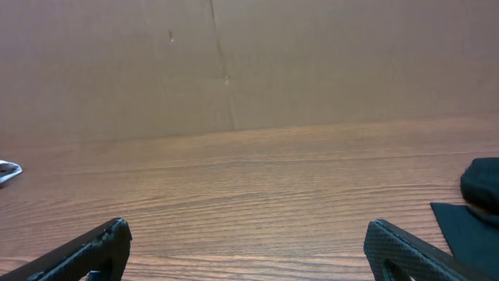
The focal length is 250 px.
Q: How far away along the pointing direction is the dark cloth @ 470,226 from the gripper fingertips (millimetres)? A rough figure will do. Write numbers in words.
A: one hundred fifty-seven millimetres
Q: Find the left/right offset of the dark cloth @ 470,226 relative to the tips of the gripper. (Unit: millimetres) A rough figure will do. Write numbers in words.
A: two hundred sixty-three millimetres to the right
